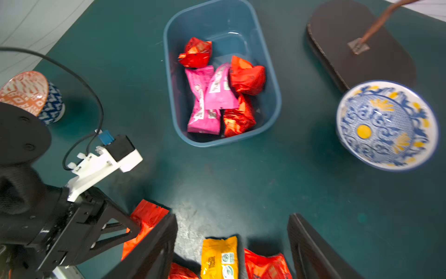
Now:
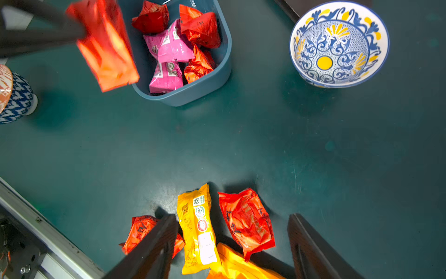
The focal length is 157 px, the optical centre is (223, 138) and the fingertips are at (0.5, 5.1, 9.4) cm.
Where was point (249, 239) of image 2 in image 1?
out of view
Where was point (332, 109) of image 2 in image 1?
[367, 179]
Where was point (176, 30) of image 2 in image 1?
[227, 81]
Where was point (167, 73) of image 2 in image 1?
[208, 115]
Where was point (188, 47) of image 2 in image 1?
[235, 97]
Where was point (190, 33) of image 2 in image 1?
[240, 86]
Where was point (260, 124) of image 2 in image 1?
[292, 180]
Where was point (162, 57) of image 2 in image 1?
[209, 104]
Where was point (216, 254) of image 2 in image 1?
out of view
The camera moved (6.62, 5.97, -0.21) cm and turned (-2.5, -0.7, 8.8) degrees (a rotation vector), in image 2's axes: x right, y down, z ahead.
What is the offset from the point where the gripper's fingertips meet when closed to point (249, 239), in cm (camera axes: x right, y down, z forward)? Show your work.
In image 1: out of view, so can't triangulate
Depth ≈ 21.0 cm
Right of the camera ≈ 3.5 cm
Down from the camera ≈ 12.6 cm
From the fingertips = (right, down, depth) - fingertips = (3.5, 12.6, 21.0) - (0.5, 5.1, 9.4) = (3.0, 7.5, 11.6) cm
Between the fingers? no
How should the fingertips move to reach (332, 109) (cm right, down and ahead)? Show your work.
In image 1: (367, 179)
Lens distortion: small
With the camera's turn undone = (367, 179) rotated by (2.5, 0.7, -8.8) degrees = (374, 150)
Disparity in x = 374 - 332 = 42 px
Pixels from centre = 374 - 223 = 151 px
Depth = (focal length · move right - pixels from centre · move ahead) / disparity = (157 · 6.62 - 151 · (-0.21)) / 42 = (1039.34 - (-31.71)) / 42 = 1071.05 / 42 = 25.5 cm
Right of the camera ≈ 17.8 cm
Down from the camera ≈ -4.4 cm
From the fingertips = (right, down, depth) - fingertips = (17.8, -4.4, 25.5) - (0.5, 5.1, 9.4) = (17.3, -9.5, 16.1) cm
Between the fingers? no
